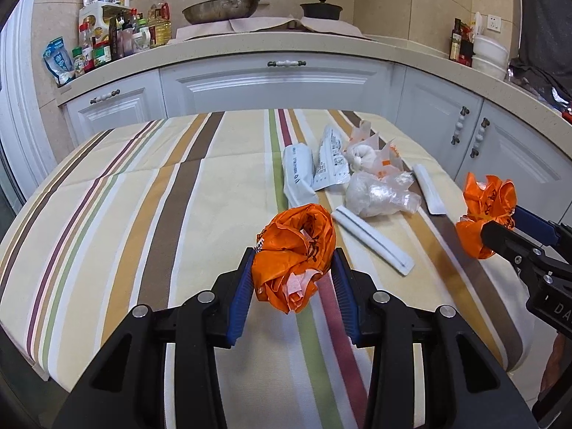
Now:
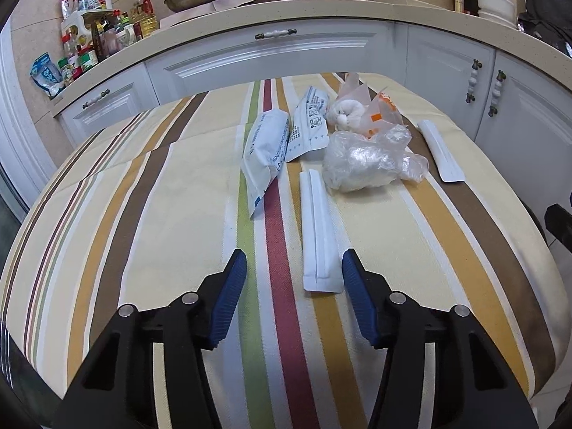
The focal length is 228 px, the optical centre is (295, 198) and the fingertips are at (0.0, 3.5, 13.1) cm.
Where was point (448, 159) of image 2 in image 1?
[435, 196]
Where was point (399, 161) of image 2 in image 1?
[402, 197]
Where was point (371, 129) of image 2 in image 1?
[381, 171]
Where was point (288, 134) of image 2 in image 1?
[313, 167]
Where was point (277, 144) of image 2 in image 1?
[310, 176]
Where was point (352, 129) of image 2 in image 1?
[364, 168]
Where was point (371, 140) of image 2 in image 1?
[383, 180]
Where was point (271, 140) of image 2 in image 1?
[306, 172]
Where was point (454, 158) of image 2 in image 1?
[439, 195]
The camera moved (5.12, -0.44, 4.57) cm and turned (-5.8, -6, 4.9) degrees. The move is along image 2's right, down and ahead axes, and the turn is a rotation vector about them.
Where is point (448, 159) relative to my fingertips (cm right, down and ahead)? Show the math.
Match in image 1: (435, 196)
Lens distortion: large, but it mostly cancels out here
With the camera's turn undone = (435, 196) rotated by (5.8, 6, -4.9) degrees = (470, 158)
Parallax in x = 470 - 448 = 22 px
Pixels from centre = 470 - 295 = 175 px
Depth = (focal length × move right - pixels from centre × move ahead) / parallax = (228 × 5.12 - 175 × 4.57) / 22 = (1167.36 - 799.75) / 22 = 367.61 / 22 = 16.7 cm
Right of the camera ≈ 13.6 cm
Down from the camera ≈ -3.5 cm
Offset = (right, down, depth) - fingertips = (13.6, -3.5, 16.7) - (0.0, 3.5, 13.1) = (13.6, -7.0, 3.6) cm
Between the fingers? no
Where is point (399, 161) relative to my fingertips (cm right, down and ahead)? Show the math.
Match in image 1: (402, 197)
Lens distortion: too large to triangulate
Depth by eye ≈ 14.3 cm
Right of the camera ≈ 7.2 cm
Down from the camera ≈ -2.6 cm
Offset = (right, down, depth) - fingertips = (7.2, -2.6, 14.3) - (0.0, 3.5, 13.1) = (7.2, -6.1, 1.2) cm
Between the fingers? no
